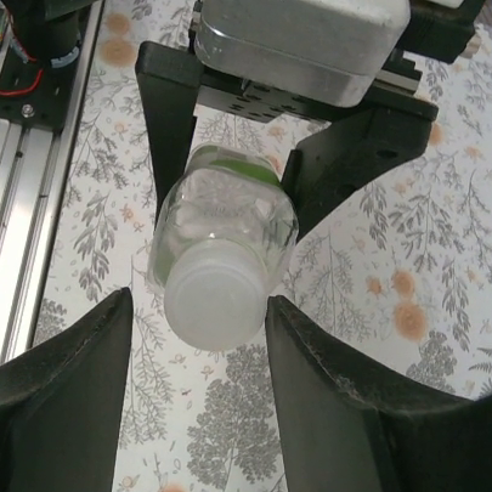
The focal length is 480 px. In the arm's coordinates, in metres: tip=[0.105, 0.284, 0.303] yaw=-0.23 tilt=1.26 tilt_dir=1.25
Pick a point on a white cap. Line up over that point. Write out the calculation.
White cap: at (220, 306)
Going straight down, the gripper lands at: (198, 304)
Error right in the image ≈ 0.006 m
Error up in the image ≈ -0.001 m
Image right, in the arm's axes = (cos(yaw), sin(yaw)) = (cos(-0.23), sin(-0.23)) = (0.974, -0.228)
Image up, in the arm's axes = (-sin(yaw), cos(yaw)) = (0.228, 0.974)
Move = error right * image right + error up * image up = 0.006 * (0.974, -0.228) + (-0.001) * (0.228, 0.974) = (0.006, -0.002) m
New position = tip + move = (0.105, 0.284) + (0.006, -0.002) = (0.111, 0.282) m
Distance to move = sqrt(0.006^2 + (-0.002)^2) = 0.006 m
Lined up before the move (within 0.02 m)? 0.006 < 0.02, so yes
